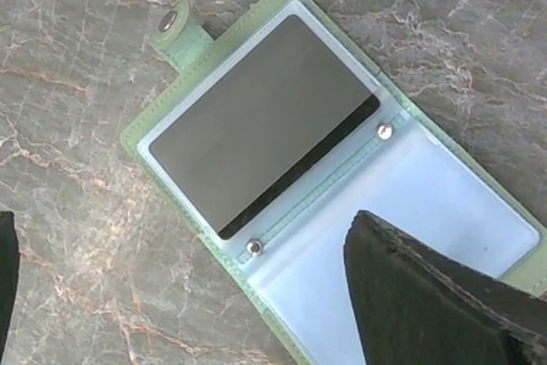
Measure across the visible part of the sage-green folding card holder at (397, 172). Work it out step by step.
True span ≈ 10.3 cm
Opposite edges: (219, 261), (415, 106)
Span in pixels = √((415 − 219)² + (261 − 106)²) = 250 px
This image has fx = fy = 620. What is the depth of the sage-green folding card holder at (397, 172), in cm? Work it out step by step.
Distance = focal length × true span / span in pixels = 620 × 10.3 / 250 = 25.5 cm
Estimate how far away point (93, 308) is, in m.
0.284
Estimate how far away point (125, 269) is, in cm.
28.1
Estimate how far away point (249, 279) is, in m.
0.257
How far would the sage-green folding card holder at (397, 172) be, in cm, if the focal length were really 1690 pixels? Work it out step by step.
Distance = focal length × true span / span in pixels = 1690 × 10.3 / 250 = 69.6 cm
